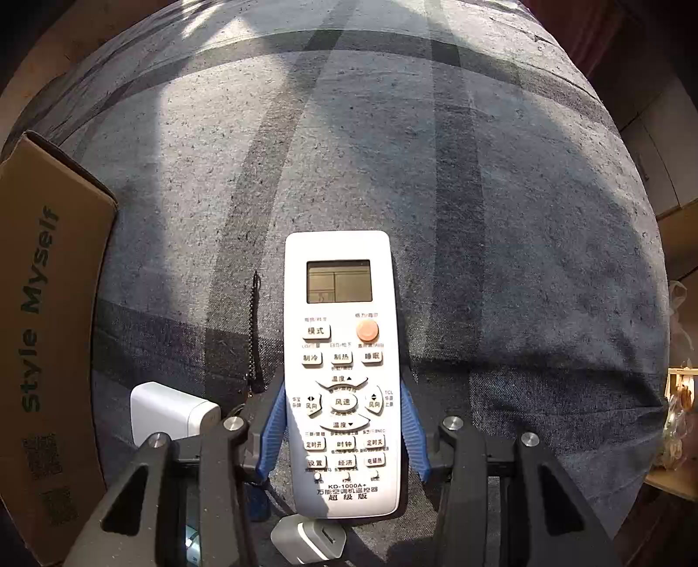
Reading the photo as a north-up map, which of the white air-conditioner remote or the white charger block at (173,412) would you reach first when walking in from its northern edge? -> the white air-conditioner remote
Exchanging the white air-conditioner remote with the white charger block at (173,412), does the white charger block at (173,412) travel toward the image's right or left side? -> right
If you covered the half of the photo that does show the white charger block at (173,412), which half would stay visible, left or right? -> right
